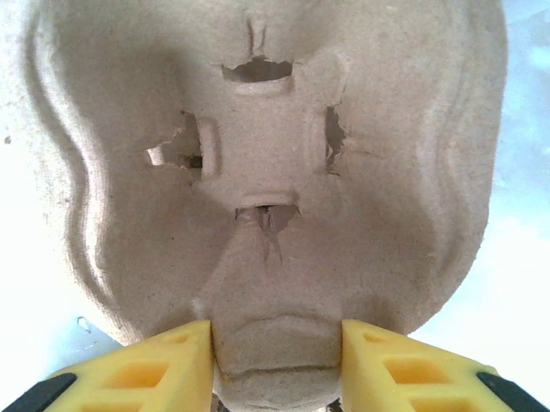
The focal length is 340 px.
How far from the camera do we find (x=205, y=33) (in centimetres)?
9.2

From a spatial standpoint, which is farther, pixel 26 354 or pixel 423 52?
pixel 26 354

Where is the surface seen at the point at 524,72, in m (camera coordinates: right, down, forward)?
(0.147, -0.081, 0.197)

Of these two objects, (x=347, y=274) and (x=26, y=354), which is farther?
(x=26, y=354)

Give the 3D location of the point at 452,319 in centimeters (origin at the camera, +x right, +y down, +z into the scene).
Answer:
(11.7, 7.2, 22.0)

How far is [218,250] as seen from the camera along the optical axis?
0.106m

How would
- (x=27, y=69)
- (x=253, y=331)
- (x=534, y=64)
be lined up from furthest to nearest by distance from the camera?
1. (x=534, y=64)
2. (x=253, y=331)
3. (x=27, y=69)

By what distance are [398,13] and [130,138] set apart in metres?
0.074

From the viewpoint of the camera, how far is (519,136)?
20.3 cm

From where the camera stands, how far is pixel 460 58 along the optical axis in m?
0.079

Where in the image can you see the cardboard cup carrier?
(284,146)

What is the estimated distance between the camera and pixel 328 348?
0.089m

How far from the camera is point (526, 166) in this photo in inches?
8.12

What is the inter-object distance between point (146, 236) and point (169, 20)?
0.057 meters

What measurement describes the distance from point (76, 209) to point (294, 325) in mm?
60

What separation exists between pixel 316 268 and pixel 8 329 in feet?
0.697

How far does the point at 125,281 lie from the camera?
87 mm

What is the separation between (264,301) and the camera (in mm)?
93
